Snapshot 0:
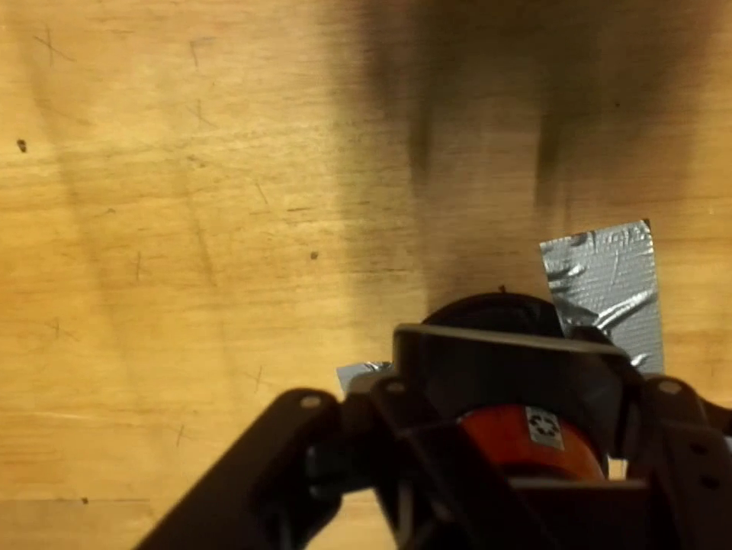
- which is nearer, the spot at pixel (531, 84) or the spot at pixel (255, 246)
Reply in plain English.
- The spot at pixel (531, 84).
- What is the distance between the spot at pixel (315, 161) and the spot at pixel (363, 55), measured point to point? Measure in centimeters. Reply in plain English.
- ~5.0 centimetres
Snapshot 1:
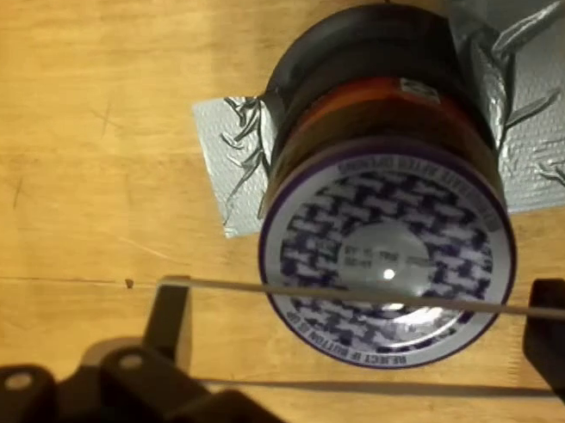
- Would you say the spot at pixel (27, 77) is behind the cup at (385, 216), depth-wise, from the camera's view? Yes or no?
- Yes.
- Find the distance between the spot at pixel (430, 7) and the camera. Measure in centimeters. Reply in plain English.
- Estimated at 26.9 centimetres.
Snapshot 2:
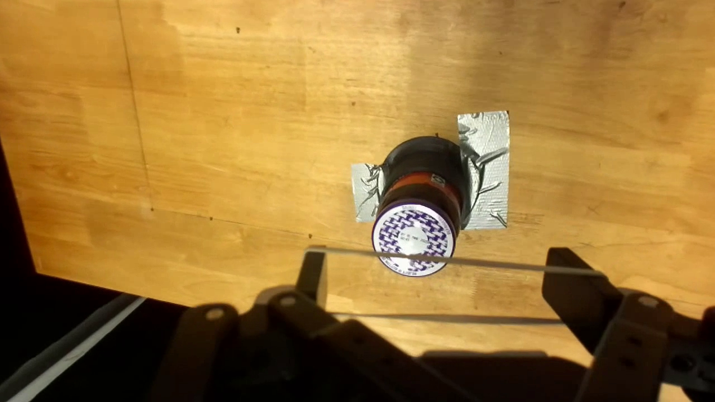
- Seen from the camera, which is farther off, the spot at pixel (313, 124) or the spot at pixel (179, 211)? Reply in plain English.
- The spot at pixel (179, 211), it's more distant.
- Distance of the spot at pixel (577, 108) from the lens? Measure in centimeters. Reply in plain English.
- Its depth is about 38.4 centimetres.
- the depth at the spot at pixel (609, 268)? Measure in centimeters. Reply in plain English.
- The depth is 43.2 centimetres.
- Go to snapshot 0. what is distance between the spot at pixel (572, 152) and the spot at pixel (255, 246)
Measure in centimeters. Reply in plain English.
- Around 15.4 centimetres, point to point.
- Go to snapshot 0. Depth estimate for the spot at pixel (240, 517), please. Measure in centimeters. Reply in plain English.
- I'd estimate 8.6 centimetres.
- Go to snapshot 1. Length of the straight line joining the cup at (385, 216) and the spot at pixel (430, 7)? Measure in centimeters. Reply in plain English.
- 14.3 centimetres or so.
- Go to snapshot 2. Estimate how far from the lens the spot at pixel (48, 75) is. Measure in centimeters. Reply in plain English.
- About 50.7 centimetres from the camera.
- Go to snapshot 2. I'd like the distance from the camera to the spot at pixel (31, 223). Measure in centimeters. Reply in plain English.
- 60.6 centimetres, roughly.
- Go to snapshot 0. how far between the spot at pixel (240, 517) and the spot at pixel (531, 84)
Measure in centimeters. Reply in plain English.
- Just about 20.3 centimetres.
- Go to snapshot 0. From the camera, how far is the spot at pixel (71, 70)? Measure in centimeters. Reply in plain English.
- About 25.2 centimetres from the camera.
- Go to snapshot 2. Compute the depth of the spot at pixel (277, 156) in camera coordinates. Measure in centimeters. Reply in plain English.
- I'd say 47.3 centimetres.
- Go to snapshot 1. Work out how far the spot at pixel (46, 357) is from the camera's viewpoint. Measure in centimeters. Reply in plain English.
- It's 36.9 centimetres away.
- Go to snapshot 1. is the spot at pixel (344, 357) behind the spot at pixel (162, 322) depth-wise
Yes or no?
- Yes.
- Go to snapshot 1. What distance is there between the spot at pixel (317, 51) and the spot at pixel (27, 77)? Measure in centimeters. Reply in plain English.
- Roughly 14.3 centimetres.
